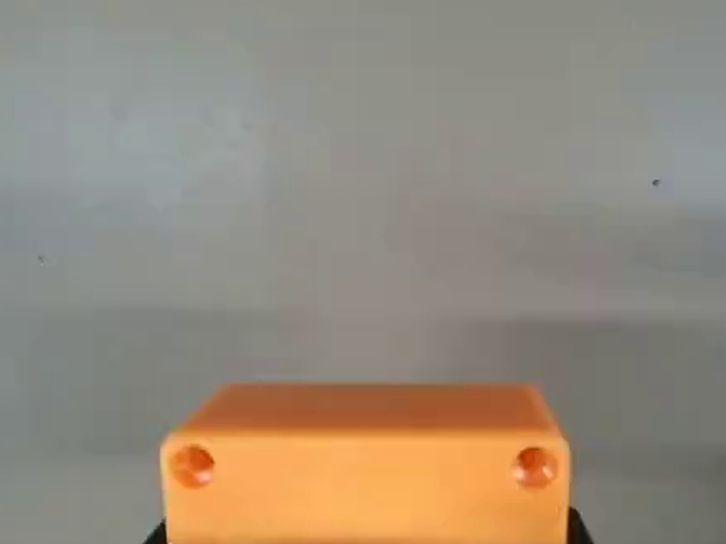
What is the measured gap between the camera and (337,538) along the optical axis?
11.7cm

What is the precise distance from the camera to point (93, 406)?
335mm

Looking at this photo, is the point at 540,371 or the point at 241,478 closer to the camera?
the point at 241,478

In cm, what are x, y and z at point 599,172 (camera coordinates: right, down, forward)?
(11.2, -4.7, 29.8)

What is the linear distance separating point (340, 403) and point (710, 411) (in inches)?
9.86

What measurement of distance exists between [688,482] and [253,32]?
309mm

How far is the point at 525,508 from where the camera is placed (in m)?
0.114

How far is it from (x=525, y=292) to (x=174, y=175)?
0.179 metres

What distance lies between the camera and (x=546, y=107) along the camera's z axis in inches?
11.71

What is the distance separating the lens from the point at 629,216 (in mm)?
299

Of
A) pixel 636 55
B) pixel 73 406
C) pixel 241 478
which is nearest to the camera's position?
pixel 241 478

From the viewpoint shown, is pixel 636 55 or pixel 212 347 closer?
pixel 636 55

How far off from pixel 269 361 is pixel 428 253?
0.315ft

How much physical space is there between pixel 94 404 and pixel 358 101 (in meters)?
0.203

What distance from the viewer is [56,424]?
33.9 cm

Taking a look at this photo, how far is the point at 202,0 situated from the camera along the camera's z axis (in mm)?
307

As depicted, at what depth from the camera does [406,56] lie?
0.301 metres

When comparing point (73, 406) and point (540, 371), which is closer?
point (540, 371)

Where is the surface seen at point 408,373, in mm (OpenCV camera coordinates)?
(23, 51, 318)

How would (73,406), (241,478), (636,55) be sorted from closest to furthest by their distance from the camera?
(241,478), (636,55), (73,406)

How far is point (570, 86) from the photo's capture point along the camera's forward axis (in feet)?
0.969

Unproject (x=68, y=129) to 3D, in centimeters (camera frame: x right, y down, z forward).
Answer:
(-13.9, -6.7, 32.0)

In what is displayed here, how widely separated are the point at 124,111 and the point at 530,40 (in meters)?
0.193
